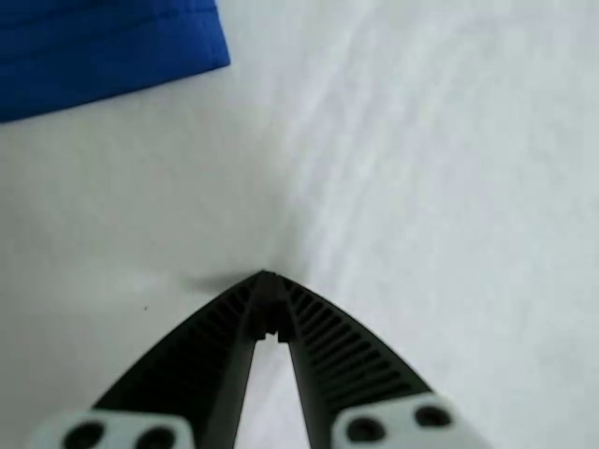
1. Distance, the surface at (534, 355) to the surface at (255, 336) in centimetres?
approximately 8.5 cm
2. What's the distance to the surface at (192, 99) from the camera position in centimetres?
approximately 10.9 cm
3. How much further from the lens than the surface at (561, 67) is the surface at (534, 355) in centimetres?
approximately 2.2 cm
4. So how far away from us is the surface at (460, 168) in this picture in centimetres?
approximately 11.3 cm
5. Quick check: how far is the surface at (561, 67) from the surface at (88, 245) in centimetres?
approximately 13.4 cm
